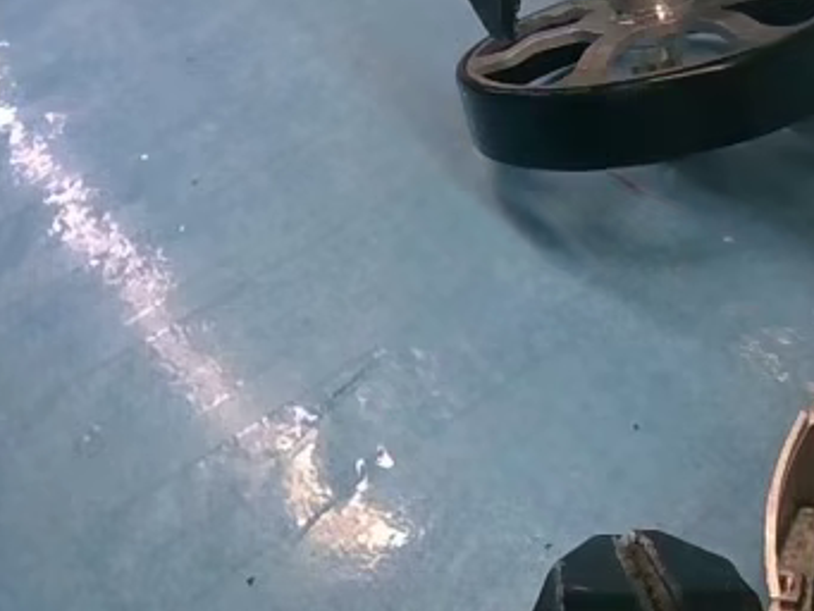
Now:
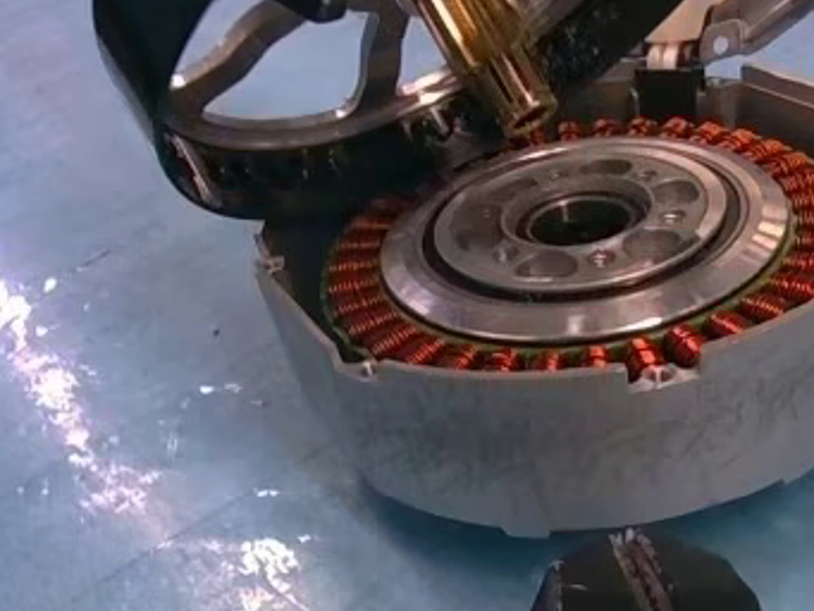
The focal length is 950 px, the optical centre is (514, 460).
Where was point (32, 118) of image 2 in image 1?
[215, 96]
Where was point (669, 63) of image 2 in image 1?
out of view
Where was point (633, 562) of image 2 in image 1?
on the gripper
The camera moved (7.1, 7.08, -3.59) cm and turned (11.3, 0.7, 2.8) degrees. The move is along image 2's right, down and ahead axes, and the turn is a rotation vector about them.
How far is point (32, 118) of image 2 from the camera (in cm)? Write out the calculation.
Match in image 1: (215, 96)
Lens distortion: small
With the camera's turn undone = (215, 96) rotated by (-11.3, -0.7, -2.8) degrees = (206, 311)
Parallax in y = 311 − 118 = 193 px
Pixels from centre = 311 − 460 = -149 px
Depth = (focal length × move down − pixels from centre × move ahead) / parallax = (950 × 7.08 − (-149) × (-3.59)) / 193 = (6726 − 534.91) / 193 = 6191.09 / 193 = 32.1 cm
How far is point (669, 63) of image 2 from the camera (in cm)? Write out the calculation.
Match in image 1: out of view, so can't triangulate
Estimated depth ≈ 17.1 cm
